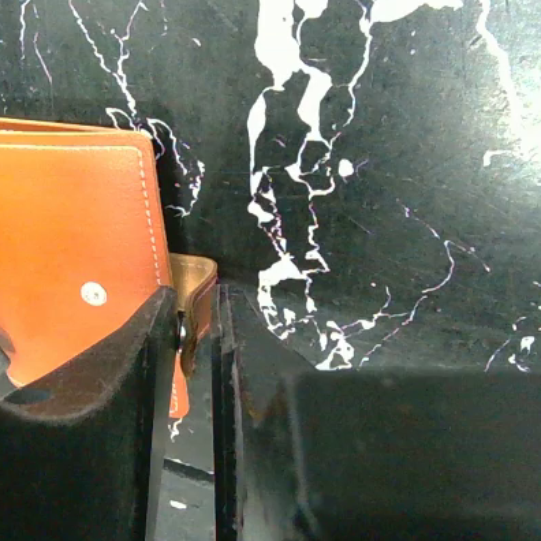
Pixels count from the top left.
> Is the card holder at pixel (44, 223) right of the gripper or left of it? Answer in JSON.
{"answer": "left"}
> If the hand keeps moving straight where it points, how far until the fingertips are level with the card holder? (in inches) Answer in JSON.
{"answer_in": 0.9}
